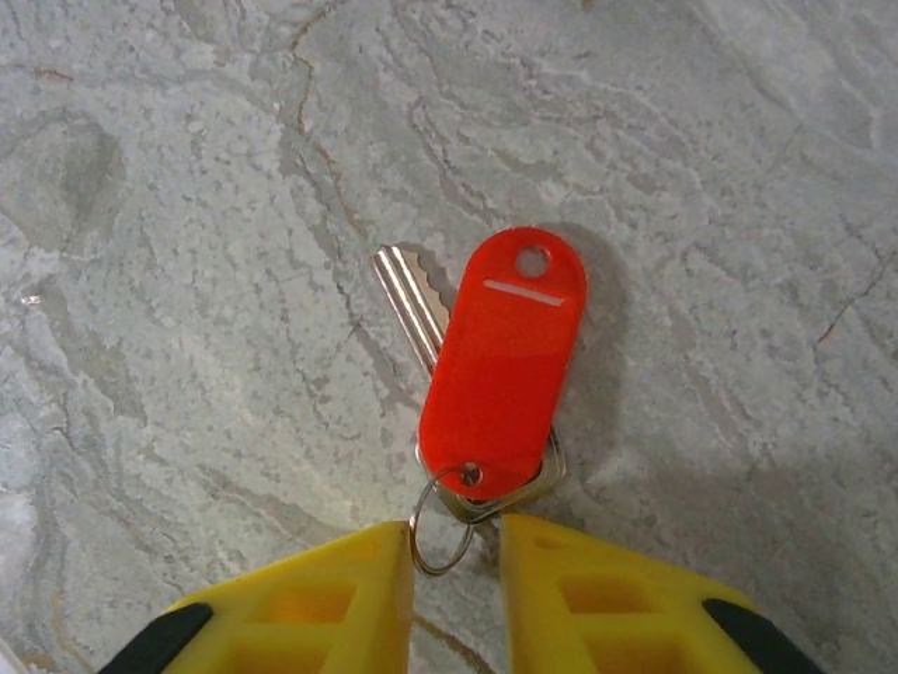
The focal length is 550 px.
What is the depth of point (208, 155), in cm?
11.0
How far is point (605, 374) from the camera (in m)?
0.097
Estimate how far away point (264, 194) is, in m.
0.108
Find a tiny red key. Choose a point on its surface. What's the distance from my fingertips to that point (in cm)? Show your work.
Where the fingertips would meet: pixel (457, 545), depth ≈ 9.3 cm
Tiny red key: pixel (507, 350), depth ≈ 9.4 cm
Ahead = object depth - fingertip depth = 9.4 - 9.3 = 0.1 cm
Right of the fingertips ≈ 0.9 cm
Down from the fingertips ≈ -3.3 cm
Total distance = sqrt(ahead^2 + right^2 + down^2) = sqrt(0.1^2 + 0.9^2 + (-3.3)^2) = 3.4 cm
